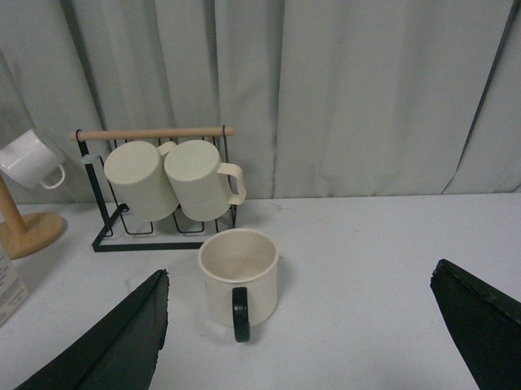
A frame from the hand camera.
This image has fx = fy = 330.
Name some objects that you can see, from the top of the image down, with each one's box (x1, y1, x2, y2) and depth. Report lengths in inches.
1. black metal dish rack: [74, 125, 237, 252], 20.7 in
2. white mug: [0, 129, 65, 189], 18.9 in
3. white mug: [164, 140, 246, 222], 16.4 in
4. white mug: [104, 141, 179, 221], 16.5 in
5. wooden mug stand: [0, 176, 64, 260], 21.1 in
6. white mug: [198, 228, 279, 342], 17.7 in

